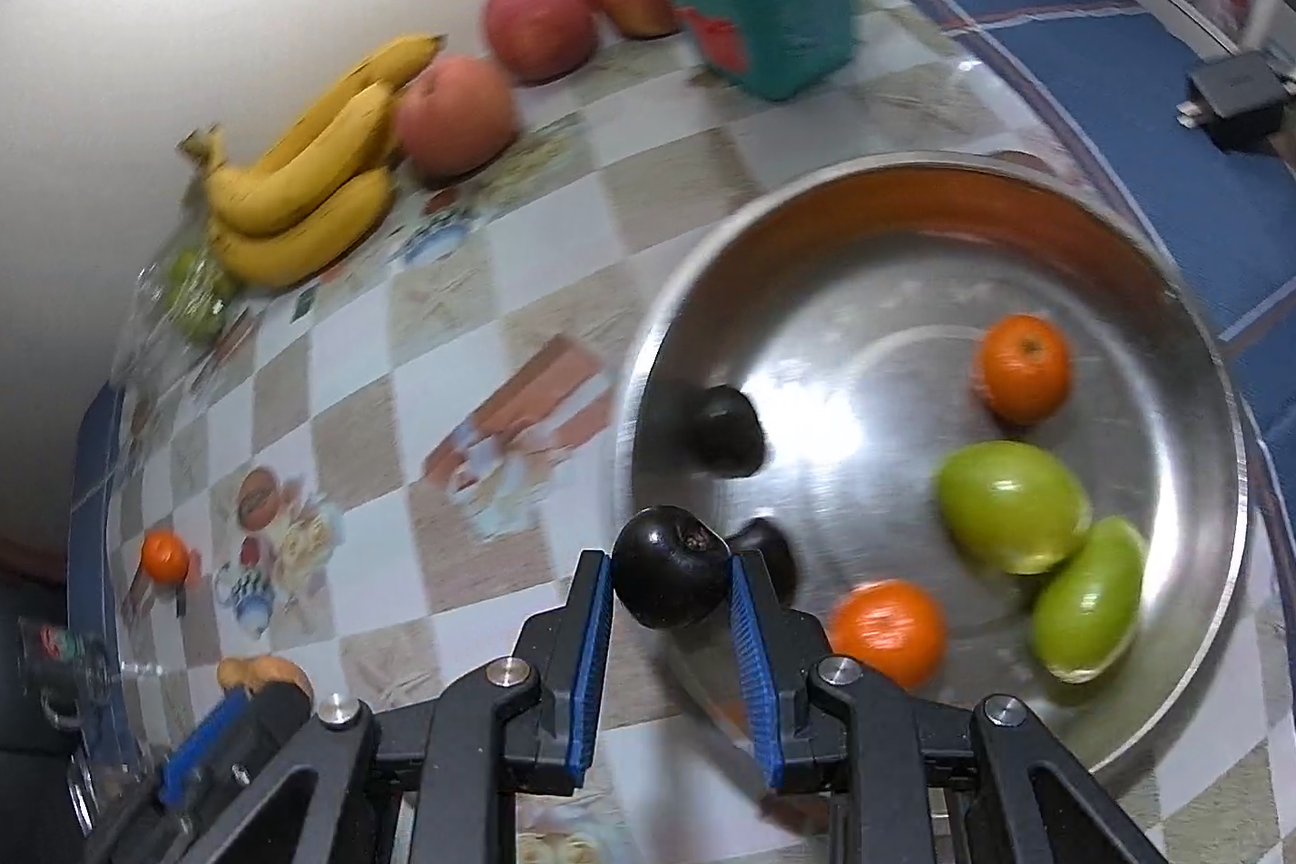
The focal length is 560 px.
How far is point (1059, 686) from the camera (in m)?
0.14
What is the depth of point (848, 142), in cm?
22.7
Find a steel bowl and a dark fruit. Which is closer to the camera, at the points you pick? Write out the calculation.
Steel bowl: pixel (846, 298), depth ≈ 20.4 cm
Dark fruit: pixel (669, 564), depth ≈ 11.2 cm
Compare the depths: 11.2 < 20.4
Answer: dark fruit
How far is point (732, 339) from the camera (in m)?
0.20
